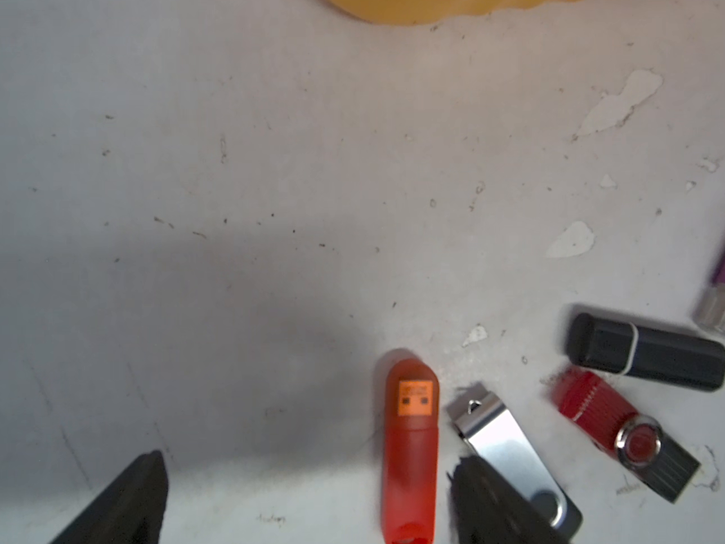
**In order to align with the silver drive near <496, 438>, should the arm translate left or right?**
Right

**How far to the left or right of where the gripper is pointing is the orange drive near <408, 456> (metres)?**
0.029 metres to the right

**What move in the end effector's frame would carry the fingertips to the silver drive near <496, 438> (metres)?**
0.061 metres to the right, 0.021 metres down, 0.027 metres forward

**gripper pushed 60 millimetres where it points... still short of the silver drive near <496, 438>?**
No

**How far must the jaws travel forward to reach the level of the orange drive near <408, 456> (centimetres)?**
~2.0 centimetres

